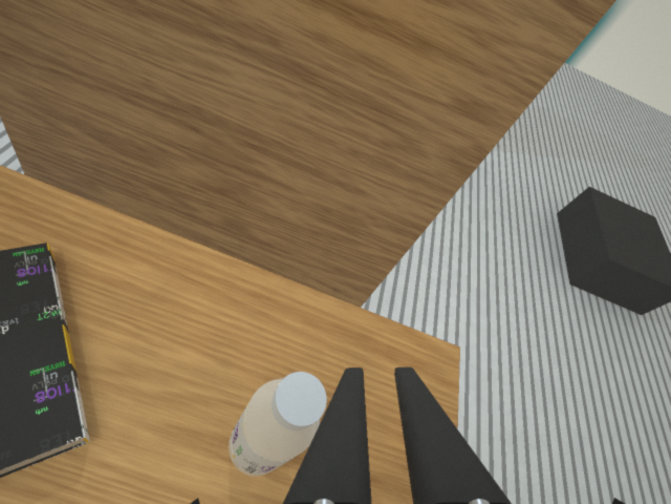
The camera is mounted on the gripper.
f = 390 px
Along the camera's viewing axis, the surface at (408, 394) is 5 inches out.
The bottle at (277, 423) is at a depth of 9 inches.
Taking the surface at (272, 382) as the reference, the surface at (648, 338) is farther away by 69 inches.
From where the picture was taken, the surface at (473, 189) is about 89 inches away.
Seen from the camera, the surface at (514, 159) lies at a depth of 103 inches.
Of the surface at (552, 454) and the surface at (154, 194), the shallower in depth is the surface at (154, 194).
